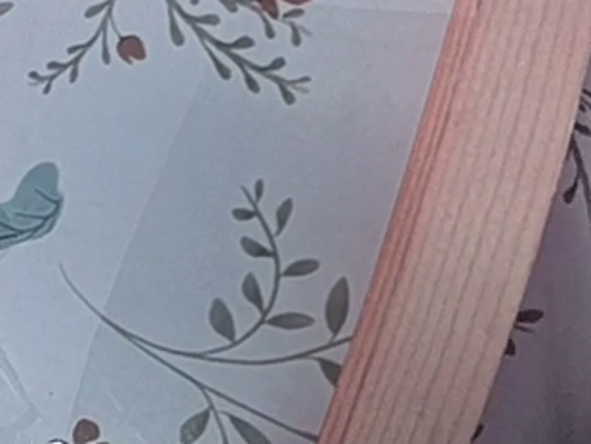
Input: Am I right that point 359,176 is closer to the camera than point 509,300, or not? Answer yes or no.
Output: no
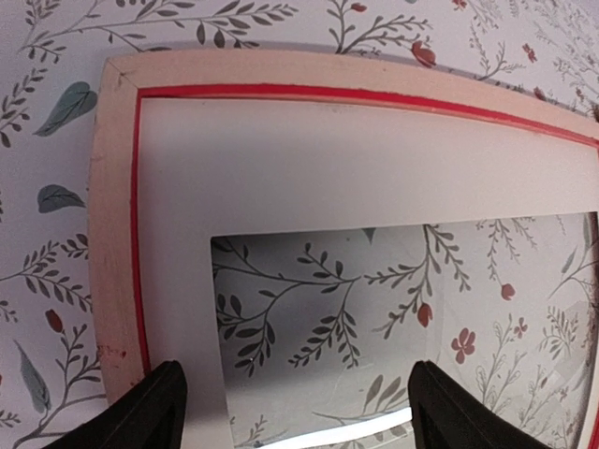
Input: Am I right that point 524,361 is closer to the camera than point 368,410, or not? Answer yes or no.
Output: no
